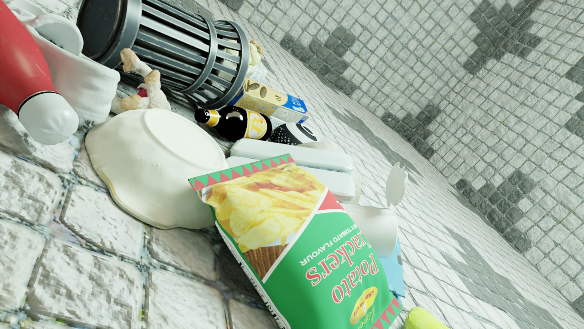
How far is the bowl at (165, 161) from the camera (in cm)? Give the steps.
Opposite edges: (91, 165), (228, 166)
True span ≈ 16.5 cm
Span in pixels = √((228 - 91)² + (166 - 165)²) = 137 px
Focal length ≈ 420 px
Depth = focal length · true span / span in pixels = 420 · 16.5 / 137 = 50.6 cm
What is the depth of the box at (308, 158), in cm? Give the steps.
Opposite edges: (233, 144), (360, 184)
True span ≈ 21.2 cm
Span in pixels = √((360 - 233)² + (184 - 144)²) = 133 px
Depth = focal length · true span / span in pixels = 420 · 21.2 / 133 = 66.9 cm
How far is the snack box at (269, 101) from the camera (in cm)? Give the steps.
Opposite edges: (237, 93), (309, 115)
True span ≈ 17.4 cm
Span in pixels = √((309 - 237)² + (115 - 93)²) = 75 px
Depth = focal length · true span / span in pixels = 420 · 17.4 / 75 = 97.4 cm
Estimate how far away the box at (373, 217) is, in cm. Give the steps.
Opposite edges: (350, 216), (407, 173)
True span ≈ 10.7 cm
Span in pixels = √((407 - 350)² + (216 - 173)²) = 71 px
Depth = focal length · true span / span in pixels = 420 · 10.7 / 71 = 63.3 cm
